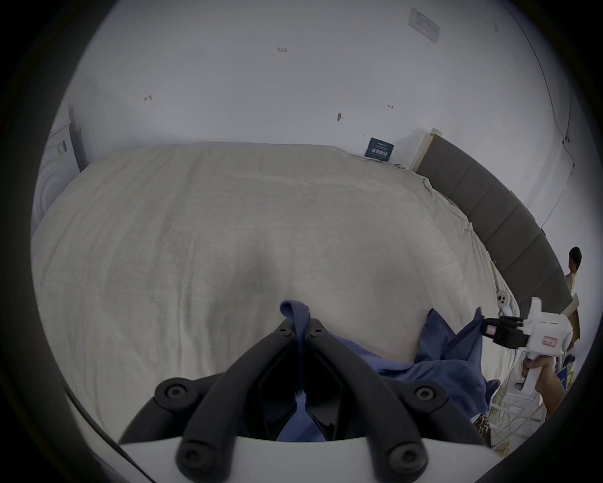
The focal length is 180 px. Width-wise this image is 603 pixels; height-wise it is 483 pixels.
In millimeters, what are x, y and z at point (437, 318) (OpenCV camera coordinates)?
(282, 160, 279)

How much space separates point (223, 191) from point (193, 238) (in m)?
0.167

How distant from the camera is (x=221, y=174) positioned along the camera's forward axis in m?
0.472

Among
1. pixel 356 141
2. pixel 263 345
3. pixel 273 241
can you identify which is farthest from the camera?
pixel 356 141

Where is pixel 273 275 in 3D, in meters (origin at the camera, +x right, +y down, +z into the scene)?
(-0.048, 0.058, 0.296)

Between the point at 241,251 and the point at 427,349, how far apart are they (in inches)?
15.41

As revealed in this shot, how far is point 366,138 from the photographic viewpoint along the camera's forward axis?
0.850 meters

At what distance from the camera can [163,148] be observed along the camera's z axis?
0.570m

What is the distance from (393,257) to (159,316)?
0.478 meters

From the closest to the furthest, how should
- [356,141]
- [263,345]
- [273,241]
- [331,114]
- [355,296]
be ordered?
[263,345], [355,296], [273,241], [331,114], [356,141]

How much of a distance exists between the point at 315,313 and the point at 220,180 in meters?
0.423

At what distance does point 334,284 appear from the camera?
31.0cm

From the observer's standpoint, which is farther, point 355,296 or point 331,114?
point 331,114

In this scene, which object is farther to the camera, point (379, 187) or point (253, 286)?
point (379, 187)

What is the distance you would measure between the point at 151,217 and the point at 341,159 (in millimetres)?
749

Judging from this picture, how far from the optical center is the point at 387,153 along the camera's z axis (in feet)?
3.037

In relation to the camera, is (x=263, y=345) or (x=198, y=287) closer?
(x=263, y=345)

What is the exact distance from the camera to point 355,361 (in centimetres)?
6.3

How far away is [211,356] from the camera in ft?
0.625

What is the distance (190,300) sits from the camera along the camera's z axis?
9.11 inches

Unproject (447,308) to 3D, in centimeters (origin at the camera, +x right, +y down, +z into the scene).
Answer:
(35.4, 16.3, 31.7)

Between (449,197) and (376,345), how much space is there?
87.9cm

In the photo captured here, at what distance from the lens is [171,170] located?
0.451m
